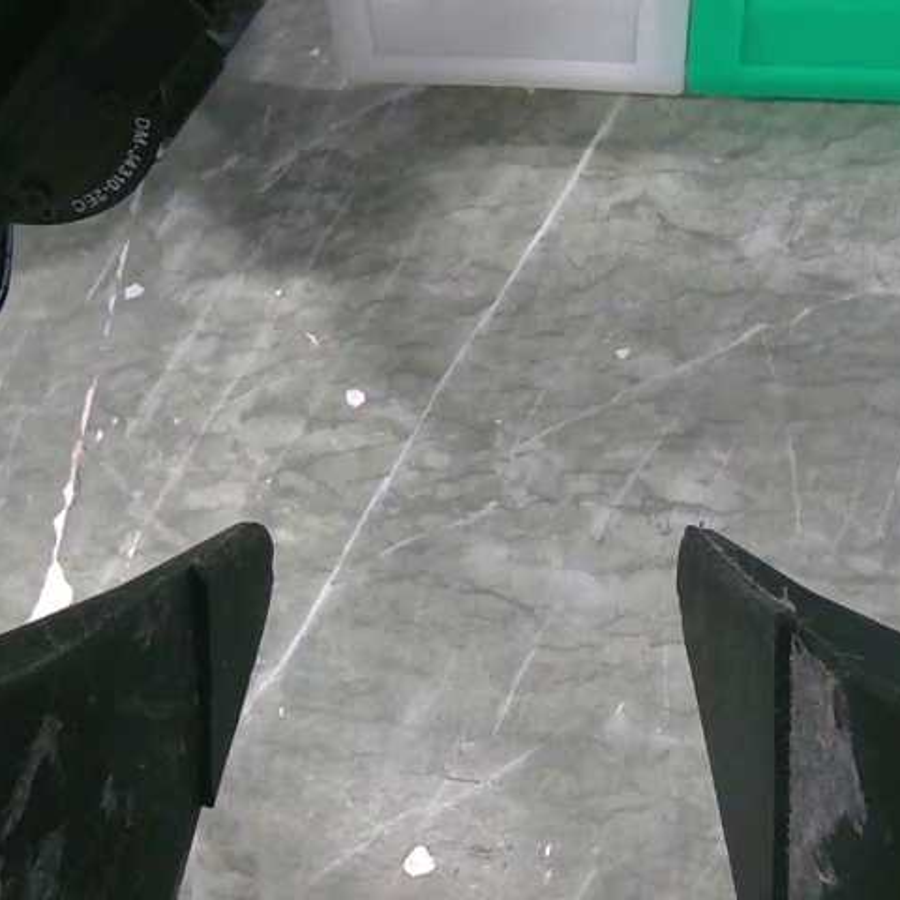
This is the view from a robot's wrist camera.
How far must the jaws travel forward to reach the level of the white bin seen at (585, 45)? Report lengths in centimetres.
17.9

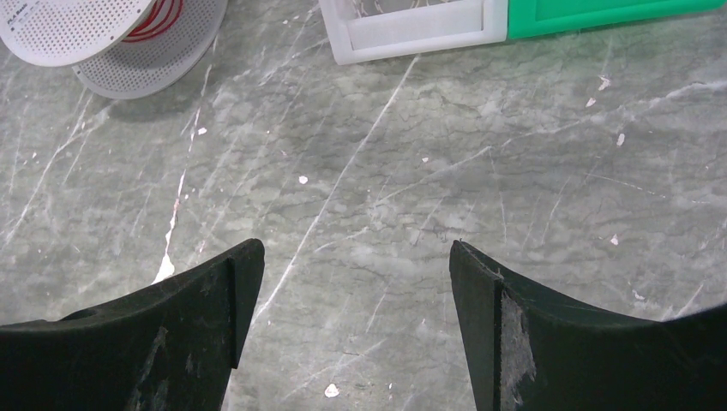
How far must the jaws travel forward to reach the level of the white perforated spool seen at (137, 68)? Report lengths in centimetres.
25.1

